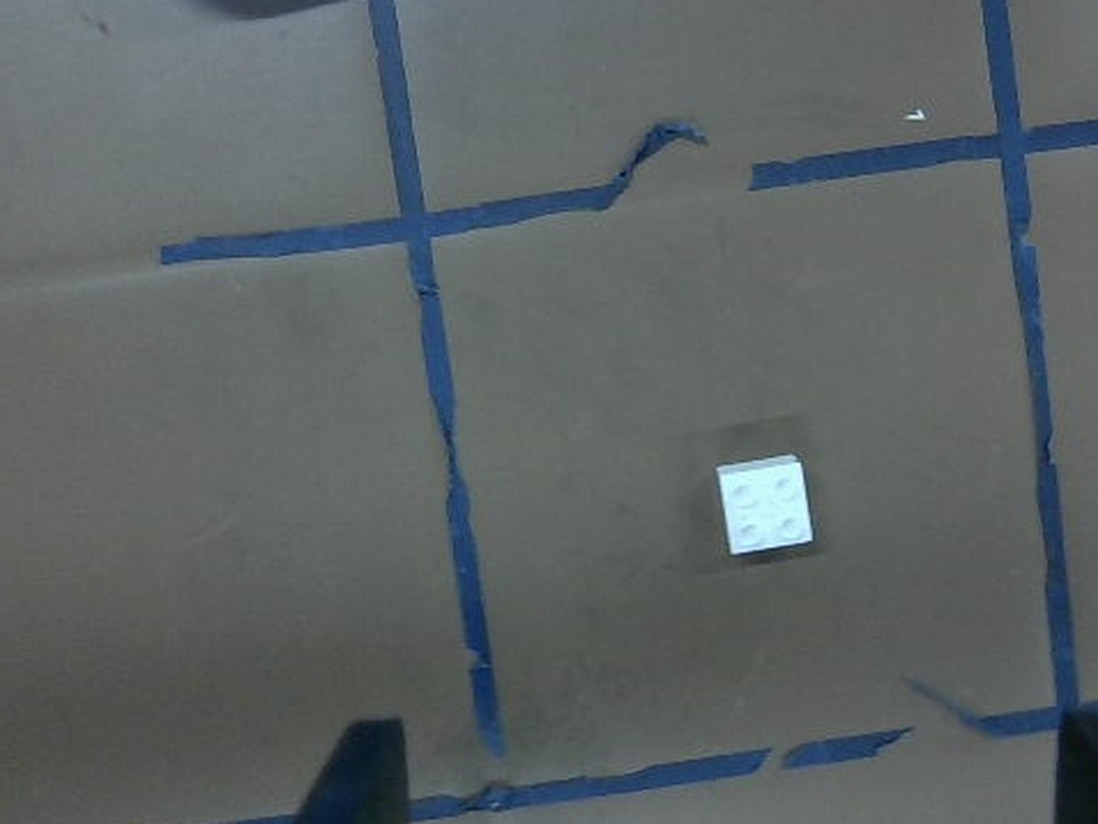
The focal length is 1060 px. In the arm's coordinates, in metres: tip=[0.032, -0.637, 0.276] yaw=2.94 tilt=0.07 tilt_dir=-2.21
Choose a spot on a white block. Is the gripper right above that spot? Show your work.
White block: pixel (767, 516)
Going straight down, the gripper lands at: (661, 479)
Error right in the picture ≈ 0.040 m
Error up in the picture ≈ -0.012 m
Picture right, in the arm's axes = (cos(yaw), sin(yaw)) = (cos(2.94), sin(2.94)) = (-0.980, 0.200)
Picture up, in the arm's axes = (-sin(yaw), cos(yaw)) = (-0.200, -0.980)
Move = error right × picture right + error up × picture up = 0.040 × (-0.980, 0.200) + (-0.012) × (-0.200, -0.980) = (-0.037, 0.020) m
Target = tip + move = (0.032, -0.637) + (-0.037, 0.020) = (-0.005, -0.617) m
Length of the move = √((-0.037)² + 0.020²) = 0.042 m
Lined up (within 0.02 m)? 0.042 ≥ 0.02, so no
